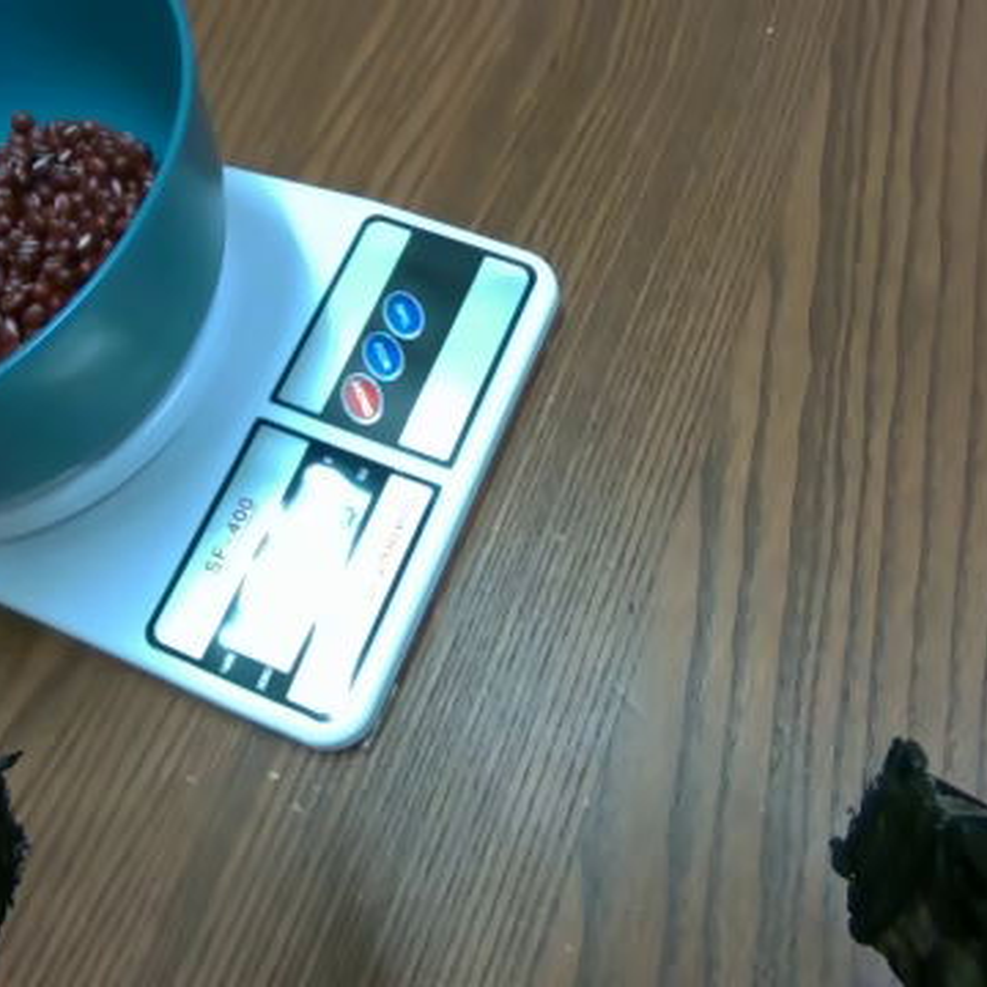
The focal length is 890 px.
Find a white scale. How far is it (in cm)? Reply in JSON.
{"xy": [234, 552], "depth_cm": 23.6}
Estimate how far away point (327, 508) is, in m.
0.24
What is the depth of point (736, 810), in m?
0.21
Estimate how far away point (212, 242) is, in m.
0.21
